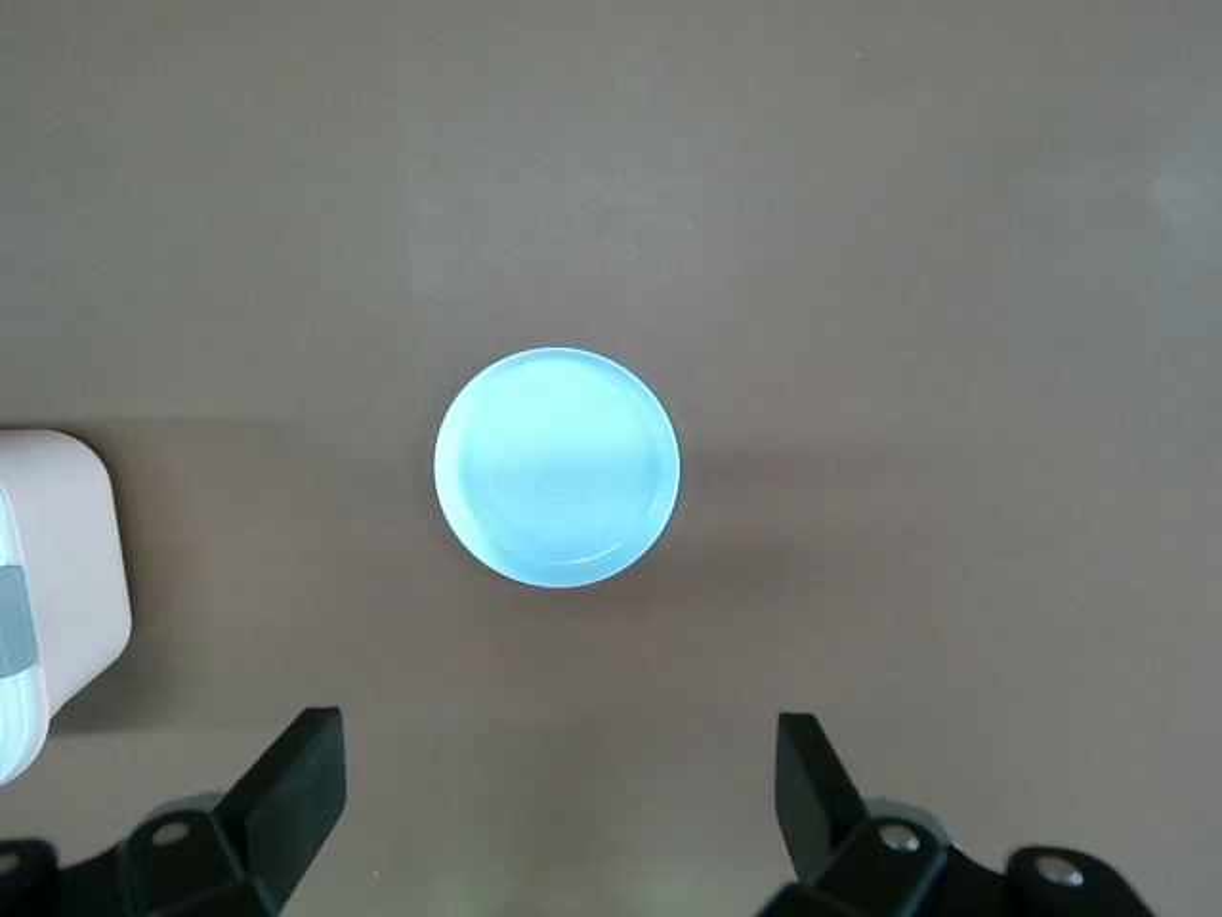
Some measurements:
Give me the width of the blue plate, please. (Unit: mm) Number only.
Answer: 185
